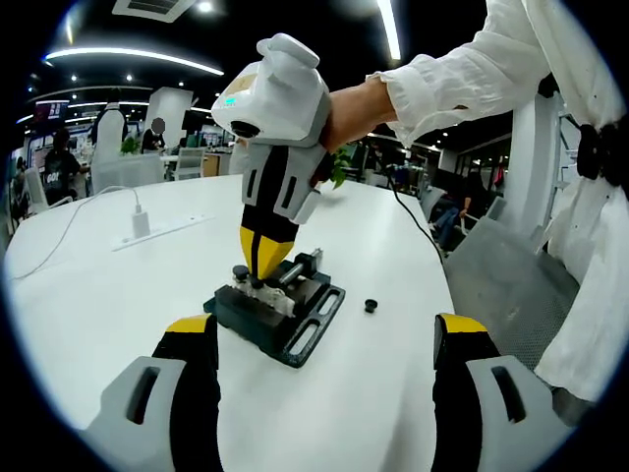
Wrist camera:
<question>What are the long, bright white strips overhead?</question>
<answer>Ceiling lights</answer>
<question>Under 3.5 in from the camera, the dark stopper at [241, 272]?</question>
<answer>No.</answer>
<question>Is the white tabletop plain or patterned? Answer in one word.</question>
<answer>Plain</answer>
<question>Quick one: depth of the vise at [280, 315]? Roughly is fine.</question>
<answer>~7 in.</answer>
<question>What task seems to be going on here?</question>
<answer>Someone is using a hand-held gripper to handle a small part at a clamp on the table.</answer>
